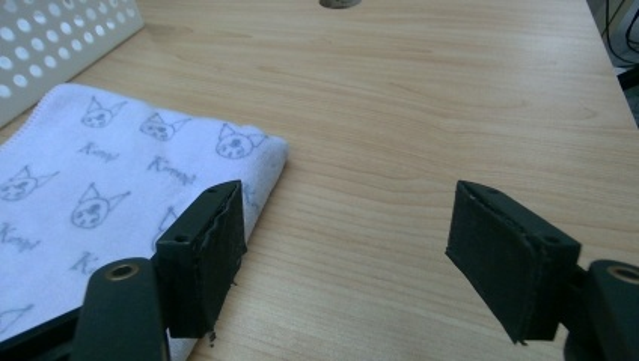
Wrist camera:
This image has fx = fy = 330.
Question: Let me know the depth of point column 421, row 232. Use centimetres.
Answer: 16.9

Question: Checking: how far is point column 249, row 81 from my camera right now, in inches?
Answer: 10.8

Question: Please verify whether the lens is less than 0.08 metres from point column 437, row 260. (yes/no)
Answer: no

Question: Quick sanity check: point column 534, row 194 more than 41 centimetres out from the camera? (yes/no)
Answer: no

